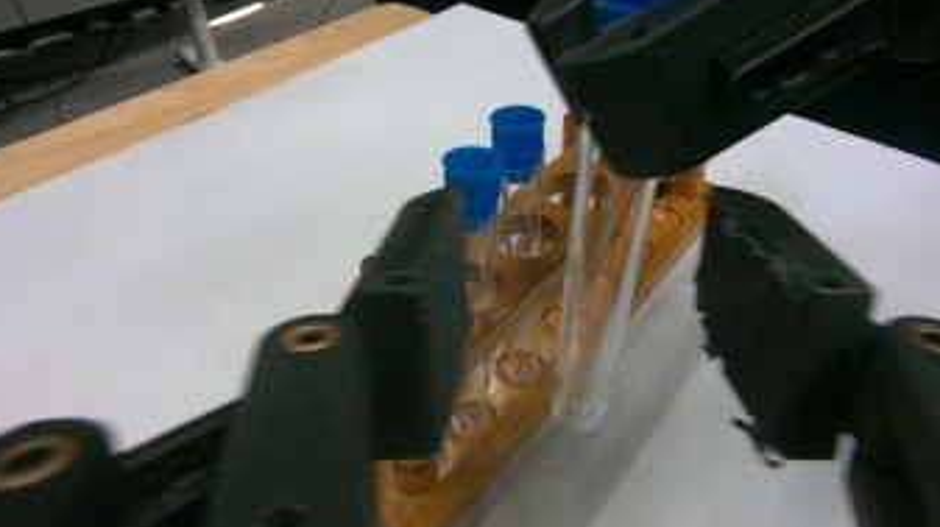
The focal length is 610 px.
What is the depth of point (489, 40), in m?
0.507
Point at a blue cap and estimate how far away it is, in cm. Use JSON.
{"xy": [514, 121], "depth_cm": 17.7}
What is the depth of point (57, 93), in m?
1.622
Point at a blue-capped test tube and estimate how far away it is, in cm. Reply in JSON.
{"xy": [475, 171], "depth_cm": 15.8}
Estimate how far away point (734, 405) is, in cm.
25.1
